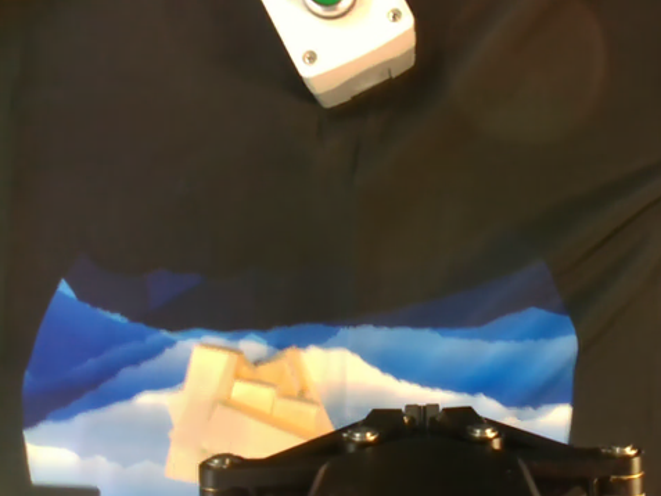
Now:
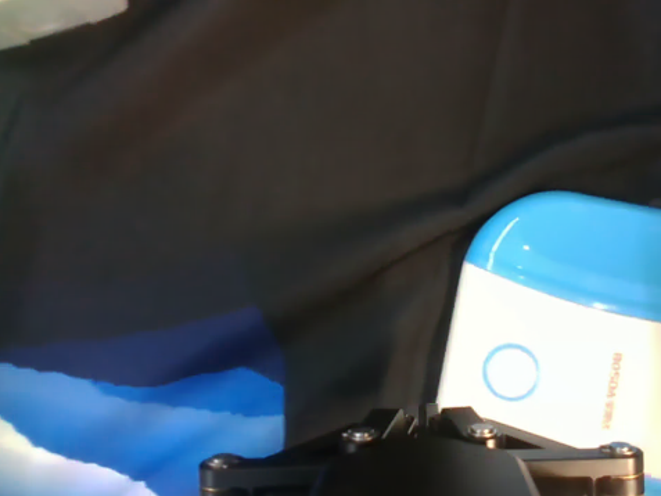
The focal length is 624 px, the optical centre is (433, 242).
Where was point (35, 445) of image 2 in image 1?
[399, 380]
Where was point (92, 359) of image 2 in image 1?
[429, 313]
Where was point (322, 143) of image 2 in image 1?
[568, 136]
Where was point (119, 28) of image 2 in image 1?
[416, 77]
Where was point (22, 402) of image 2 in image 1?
[385, 351]
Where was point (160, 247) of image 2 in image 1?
[465, 227]
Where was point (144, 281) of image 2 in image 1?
[458, 253]
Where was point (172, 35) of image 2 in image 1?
[453, 76]
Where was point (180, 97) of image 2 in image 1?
[465, 119]
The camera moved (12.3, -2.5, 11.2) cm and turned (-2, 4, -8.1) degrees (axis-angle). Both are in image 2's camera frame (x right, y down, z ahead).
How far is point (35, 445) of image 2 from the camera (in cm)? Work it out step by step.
In image 1: (399, 380)
Lens distortion: small
With the camera's turn undone = (399, 380) rotated by (2, -4, 8.1) degrees = (338, 349)
Shift in x = 338 - 35 = 303 px
Pixels from centre = 338 - 433 = -95 px
Depth = (focal length · move right - pixels from centre · move ahead) / shift = (624 · 12.3 - (-95) · 11.2) / 303 = (7675.2 - (-1064)) / 303 = 8739.2 / 303 = 28.8 cm
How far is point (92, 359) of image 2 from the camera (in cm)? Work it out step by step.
In image 1: (429, 313)
Lens distortion: small
With the camera's turn undone = (429, 313) rotated by (2, -4, 8.1) degrees = (377, 287)
Shift in x = 377 - 92 = 285 px
Pixels from centre = 377 - 433 = -56 px
Depth = (focal length · move right - pixels from centre · move ahead) / shift = (624 · 12.3 - (-56) · 11.2) / 285 = (7675.2 - (-627.2)) / 285 = 8302.4 / 285 = 29.1 cm
